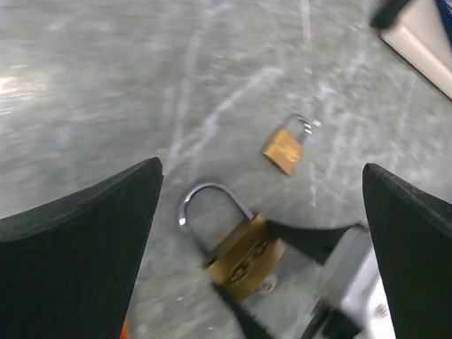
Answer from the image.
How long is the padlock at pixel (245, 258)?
10.1 centimeters.

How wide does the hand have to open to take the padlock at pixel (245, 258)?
5.7 centimeters.

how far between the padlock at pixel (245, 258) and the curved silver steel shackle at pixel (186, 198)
7.2 centimeters.

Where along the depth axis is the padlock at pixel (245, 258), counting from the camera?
29.7 centimeters.

